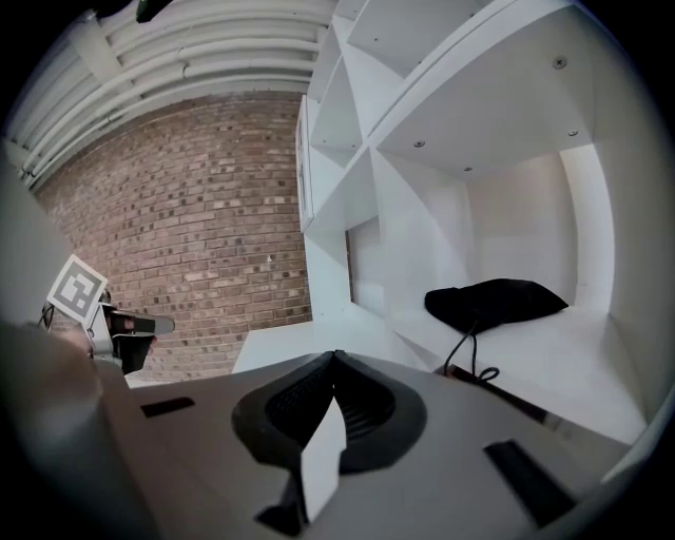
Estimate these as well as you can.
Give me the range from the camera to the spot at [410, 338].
approximately 6.3 in
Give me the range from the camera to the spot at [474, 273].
approximately 10.0 in
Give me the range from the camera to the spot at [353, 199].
approximately 16.0 in
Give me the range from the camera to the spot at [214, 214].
approximately 30.3 in
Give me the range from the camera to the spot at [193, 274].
approximately 29.4 in
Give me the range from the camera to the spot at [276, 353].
approximately 21.9 in
